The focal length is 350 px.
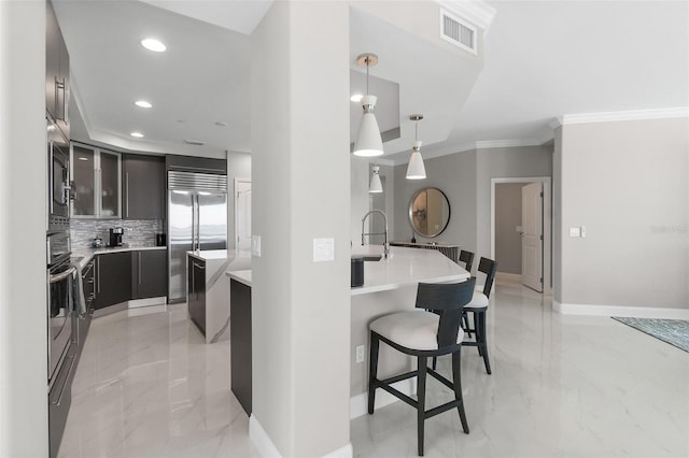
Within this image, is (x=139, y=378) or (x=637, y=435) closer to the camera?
(x=637, y=435)

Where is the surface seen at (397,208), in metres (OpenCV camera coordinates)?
(1.16, -0.46, 7.71)

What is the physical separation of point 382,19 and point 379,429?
2.30m

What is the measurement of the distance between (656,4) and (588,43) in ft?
1.55

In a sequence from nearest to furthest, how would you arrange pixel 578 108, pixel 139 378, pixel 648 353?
1. pixel 139 378
2. pixel 648 353
3. pixel 578 108

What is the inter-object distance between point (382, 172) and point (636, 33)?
206 inches

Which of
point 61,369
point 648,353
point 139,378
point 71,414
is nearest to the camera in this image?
point 61,369

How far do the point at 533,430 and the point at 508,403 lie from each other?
12.2 inches

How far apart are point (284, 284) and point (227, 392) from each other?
145 cm

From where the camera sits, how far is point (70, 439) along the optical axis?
2.02 metres

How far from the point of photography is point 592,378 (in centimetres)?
278

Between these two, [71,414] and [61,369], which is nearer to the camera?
[61,369]

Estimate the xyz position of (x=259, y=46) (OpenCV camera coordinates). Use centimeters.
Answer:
(-44, -96, 186)

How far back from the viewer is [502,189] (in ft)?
25.3

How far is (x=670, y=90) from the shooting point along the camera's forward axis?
378 centimetres

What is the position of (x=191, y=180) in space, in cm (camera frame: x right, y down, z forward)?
(-241, -77, 555)

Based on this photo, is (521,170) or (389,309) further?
(521,170)

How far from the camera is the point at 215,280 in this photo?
3633 millimetres

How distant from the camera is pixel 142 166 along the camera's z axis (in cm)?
534

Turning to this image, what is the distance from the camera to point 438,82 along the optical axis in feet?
8.80

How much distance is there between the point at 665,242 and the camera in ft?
14.5

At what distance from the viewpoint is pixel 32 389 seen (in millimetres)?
1221

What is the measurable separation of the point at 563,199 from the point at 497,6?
3.32 metres
